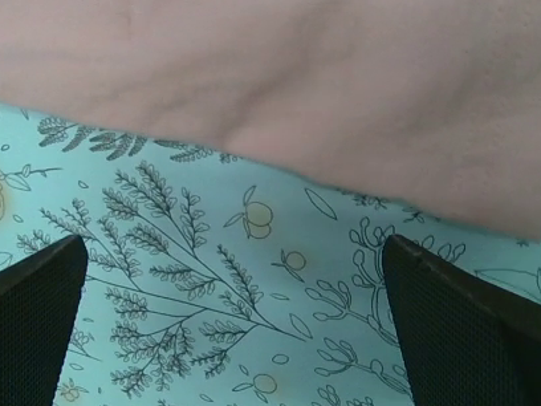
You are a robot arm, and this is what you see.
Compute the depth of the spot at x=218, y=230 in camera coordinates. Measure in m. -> 0.183 m
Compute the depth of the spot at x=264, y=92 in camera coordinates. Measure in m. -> 0.161 m
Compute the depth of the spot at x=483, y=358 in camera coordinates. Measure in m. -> 0.091 m
